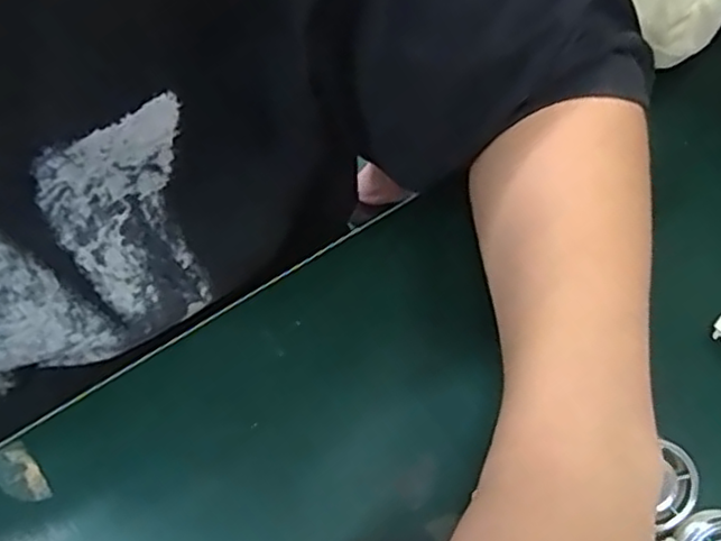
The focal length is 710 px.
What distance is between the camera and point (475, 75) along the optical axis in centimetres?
28.8

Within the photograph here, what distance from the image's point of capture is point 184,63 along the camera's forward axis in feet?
0.90

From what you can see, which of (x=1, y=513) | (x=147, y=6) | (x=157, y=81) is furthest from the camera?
(x=1, y=513)

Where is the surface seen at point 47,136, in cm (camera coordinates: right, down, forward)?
(-10.9, -4.5, 26.9)

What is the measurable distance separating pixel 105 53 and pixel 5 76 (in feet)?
0.10

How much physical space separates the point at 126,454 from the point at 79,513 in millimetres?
30

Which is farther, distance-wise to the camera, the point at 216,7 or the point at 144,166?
the point at 144,166

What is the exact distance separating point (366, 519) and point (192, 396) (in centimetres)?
9.9

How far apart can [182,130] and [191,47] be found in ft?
0.15

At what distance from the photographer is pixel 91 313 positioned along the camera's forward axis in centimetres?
29.8

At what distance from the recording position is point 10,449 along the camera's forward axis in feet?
1.05

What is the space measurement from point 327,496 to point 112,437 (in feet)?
0.33

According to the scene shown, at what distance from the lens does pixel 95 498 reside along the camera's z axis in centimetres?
31.1

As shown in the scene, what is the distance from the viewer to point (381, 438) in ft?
1.05

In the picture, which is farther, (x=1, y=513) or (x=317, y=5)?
(x=1, y=513)

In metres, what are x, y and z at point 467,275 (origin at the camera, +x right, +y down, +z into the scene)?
(0.053, 0.003, 0.344)

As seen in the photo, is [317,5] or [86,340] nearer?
[317,5]

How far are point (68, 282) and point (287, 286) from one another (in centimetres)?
10.2

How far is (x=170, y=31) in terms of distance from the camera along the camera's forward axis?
10.08 inches

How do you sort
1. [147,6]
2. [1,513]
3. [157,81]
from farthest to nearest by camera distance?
[1,513] > [157,81] > [147,6]

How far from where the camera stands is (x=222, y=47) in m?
0.27

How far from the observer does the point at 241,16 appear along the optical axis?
0.860 ft

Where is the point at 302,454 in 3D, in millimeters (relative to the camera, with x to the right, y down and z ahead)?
(-26, 84, 319)
